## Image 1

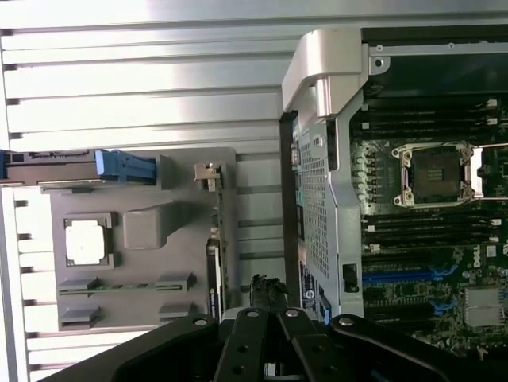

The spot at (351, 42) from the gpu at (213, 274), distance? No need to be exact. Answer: The 3D distance between the spot at (351, 42) and the gpu at (213, 274) comes to 224 mm.
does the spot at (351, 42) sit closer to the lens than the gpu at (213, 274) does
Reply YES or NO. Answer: YES
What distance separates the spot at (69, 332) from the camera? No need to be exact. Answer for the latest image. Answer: The spot at (69, 332) lies at roughly 377 mm from the camera.
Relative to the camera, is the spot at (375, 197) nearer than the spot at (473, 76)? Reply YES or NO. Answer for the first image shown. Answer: NO
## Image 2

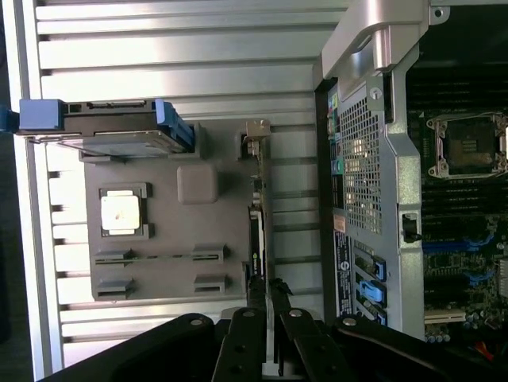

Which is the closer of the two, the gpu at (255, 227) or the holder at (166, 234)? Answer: The gpu at (255, 227) and the holder at (166, 234) differ in depth, and the closer of them is the gpu.
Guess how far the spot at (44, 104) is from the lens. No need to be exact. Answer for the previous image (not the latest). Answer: The spot at (44, 104) is at a depth of 368 mm.
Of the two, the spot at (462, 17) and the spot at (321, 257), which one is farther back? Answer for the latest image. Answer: From the camera's viewpoint, the farther of the spot at (462, 17) and the spot at (321, 257) is the spot at (321, 257).
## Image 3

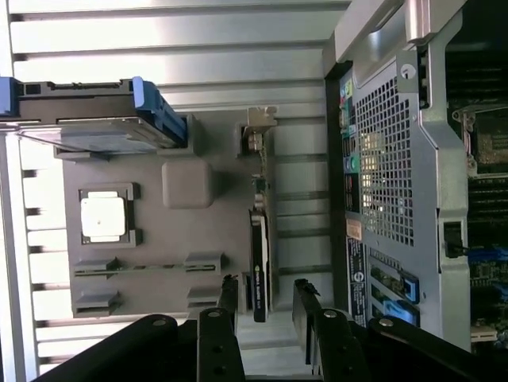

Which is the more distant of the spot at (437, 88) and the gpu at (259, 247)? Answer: Of the pair the spot at (437, 88) and the gpu at (259, 247), the one farther out is the gpu at (259, 247).
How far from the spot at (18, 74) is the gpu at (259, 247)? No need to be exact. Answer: From the gpu at (259, 247) to the spot at (18, 74) it is 311 mm.
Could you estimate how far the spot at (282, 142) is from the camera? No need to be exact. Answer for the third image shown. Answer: The spot at (282, 142) is at a depth of 332 mm.
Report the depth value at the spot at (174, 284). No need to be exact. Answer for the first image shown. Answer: Measured from the camera, the spot at (174, 284) is 348 mm away.
